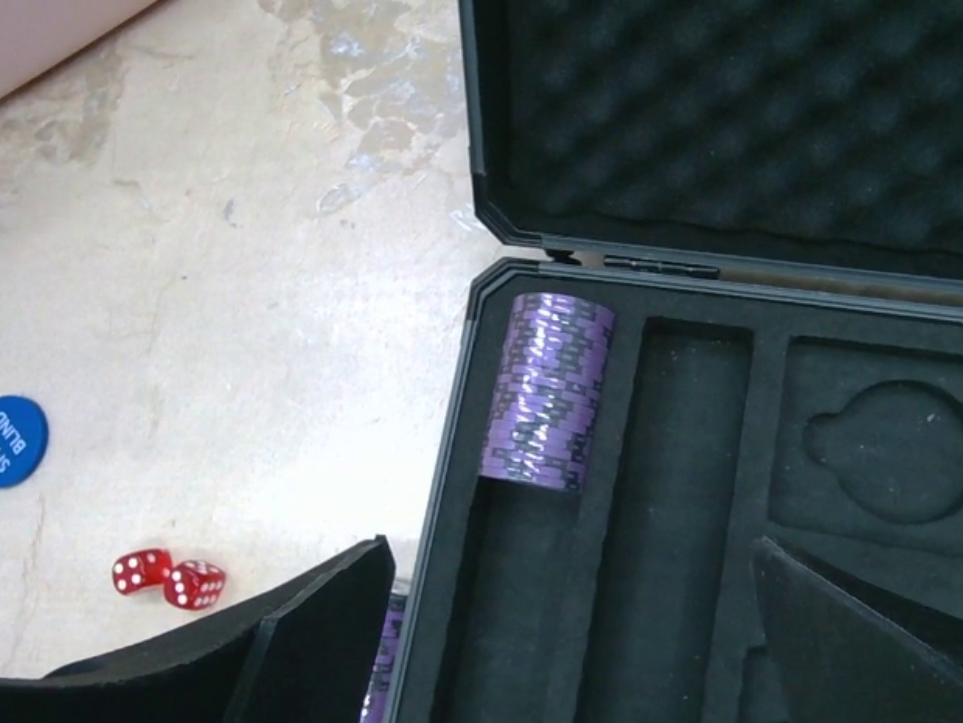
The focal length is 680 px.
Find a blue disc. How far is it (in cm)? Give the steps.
Location: (5, 439)
Edges: (5, 397), (5, 487)
Span in pixels = 487 - 397 = 90 px
Real span ≈ 4.8 cm
Distance = focal length * real span / span in pixels = 680 * 4.8 / 90 = 36.3 cm
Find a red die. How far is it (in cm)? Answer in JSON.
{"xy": [142, 568], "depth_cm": 30.6}
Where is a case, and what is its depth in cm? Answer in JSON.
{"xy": [934, 408], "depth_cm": 24.6}
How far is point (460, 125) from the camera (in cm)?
34.3
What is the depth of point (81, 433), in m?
0.35
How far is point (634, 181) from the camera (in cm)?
25.3
